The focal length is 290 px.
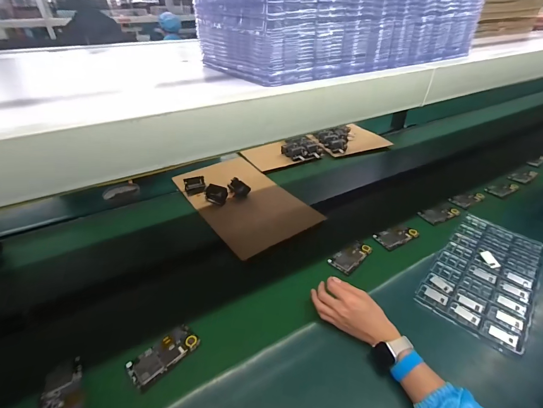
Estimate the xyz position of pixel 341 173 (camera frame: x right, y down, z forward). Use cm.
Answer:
(26.7, -11.6, 109.9)

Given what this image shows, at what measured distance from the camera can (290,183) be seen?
104.5cm

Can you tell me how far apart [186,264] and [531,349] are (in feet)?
2.518

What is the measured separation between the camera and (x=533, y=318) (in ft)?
1.936

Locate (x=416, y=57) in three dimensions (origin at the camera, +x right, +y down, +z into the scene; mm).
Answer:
(204, -207, 408)

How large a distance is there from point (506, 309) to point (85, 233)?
1103 millimetres

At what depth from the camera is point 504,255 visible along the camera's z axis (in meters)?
0.726

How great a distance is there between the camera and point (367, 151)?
1.220 metres

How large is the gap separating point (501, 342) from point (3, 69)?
1110mm

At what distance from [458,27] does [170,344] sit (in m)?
0.721

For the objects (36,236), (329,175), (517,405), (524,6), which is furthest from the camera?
(329,175)

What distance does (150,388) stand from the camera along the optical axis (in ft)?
1.628

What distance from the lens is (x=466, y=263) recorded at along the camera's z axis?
0.703 meters

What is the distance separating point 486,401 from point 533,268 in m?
0.395

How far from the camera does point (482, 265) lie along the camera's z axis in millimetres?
699

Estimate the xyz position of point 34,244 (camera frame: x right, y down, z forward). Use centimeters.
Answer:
(-67.2, 11.5, 82.2)

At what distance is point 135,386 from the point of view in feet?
1.634

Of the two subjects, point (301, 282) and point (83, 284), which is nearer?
point (301, 282)

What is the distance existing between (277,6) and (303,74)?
7.1cm

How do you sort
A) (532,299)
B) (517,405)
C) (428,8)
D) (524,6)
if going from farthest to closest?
1. (524,6)
2. (532,299)
3. (517,405)
4. (428,8)

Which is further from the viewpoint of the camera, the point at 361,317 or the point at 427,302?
the point at 427,302

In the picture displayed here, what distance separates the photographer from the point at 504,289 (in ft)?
2.113
